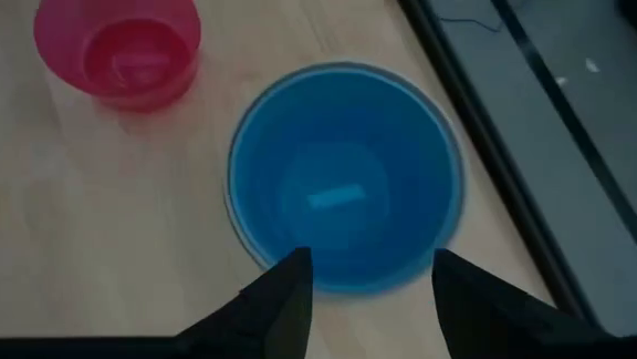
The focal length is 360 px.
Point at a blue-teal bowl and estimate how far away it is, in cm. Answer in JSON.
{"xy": [346, 176], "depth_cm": 30.4}
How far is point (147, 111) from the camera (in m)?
0.311
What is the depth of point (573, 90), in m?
1.342
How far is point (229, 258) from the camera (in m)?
0.296
